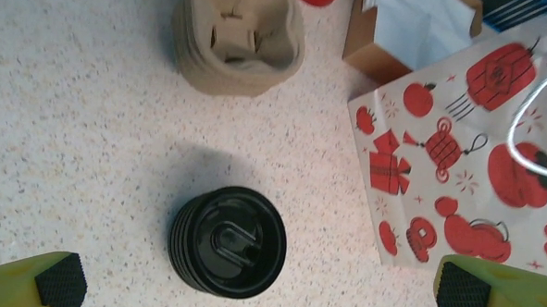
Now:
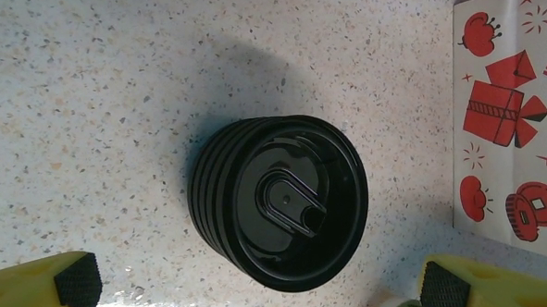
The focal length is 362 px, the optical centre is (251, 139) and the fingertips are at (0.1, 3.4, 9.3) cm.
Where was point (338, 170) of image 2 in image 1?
[264, 219]
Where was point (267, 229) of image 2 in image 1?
[222, 263]
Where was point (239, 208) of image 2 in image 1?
[200, 250]
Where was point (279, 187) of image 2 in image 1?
[226, 234]
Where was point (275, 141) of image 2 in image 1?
[220, 204]
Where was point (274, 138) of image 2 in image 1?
[218, 202]
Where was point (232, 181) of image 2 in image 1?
[192, 231]
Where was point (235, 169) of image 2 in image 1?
[193, 222]
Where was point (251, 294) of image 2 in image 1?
out of view
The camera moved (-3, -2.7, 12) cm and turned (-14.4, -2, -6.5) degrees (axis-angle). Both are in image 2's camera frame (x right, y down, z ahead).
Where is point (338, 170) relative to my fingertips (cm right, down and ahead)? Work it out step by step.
Same point in image 1: (264, 219)
Lens distortion: small
Without the rotation = (264, 219) rotated by (14.4, 2, 6.5) degrees = (272, 129)
Parallax in x = 272 − 338 = -66 px
Pixels from centre = 272 − 251 = 21 px
Depth = (focal length × move right − pixels from centre × move ahead) / parallax = (362 × (-3) − 21 × 12) / (-66) = (-1086 − 252) / (-66) = -1338 / (-66) = 20.3 cm
Right of the camera = (x − centre x) × depth / focal length = (338 − 251) × 20.3 / 362 = 4.9 cm
Down from the camera = (y − centre y) × depth / focal length = (170 − 139) × 20.3 / 362 = 1.7 cm
From the fingertips = (right, down, depth) − fingertips = (4.9, 1.7, 20.3) − (0.1, 3.4, 9.3) = (4.8, -1.7, 11.0) cm
Between the fingers? no
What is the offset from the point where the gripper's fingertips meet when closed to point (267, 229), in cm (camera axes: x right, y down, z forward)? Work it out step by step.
Same point in image 1: (222, 263)
Lens distortion: small
Without the rotation = (222, 263) rotated by (14.4, 2, 6.5) degrees = (228, 164)
Parallax in y = 164 − 229 = -65 px
Pixels from centre = 164 − 139 = 25 px
Depth = (focal length × move down − pixels from centre × move ahead) / parallax = (362 × (-2.7) − 25 × 12) / (-65) = (-977.4 − 300) / (-65) = -1277.4 / (-65) = 19.7 cm
Right of the camera = (x − centre x) × depth / focal length = (267 − 251) × 19.7 / 362 = 0.9 cm
Down from the camera = (y − centre y) × depth / focal length = (229 − 139) × 19.7 / 362 = 4.9 cm
From the fingertips = (right, down, depth) − fingertips = (0.9, 4.9, 19.7) − (0.1, 3.4, 9.3) = (0.8, 1.5, 10.4) cm
Between the fingers? no
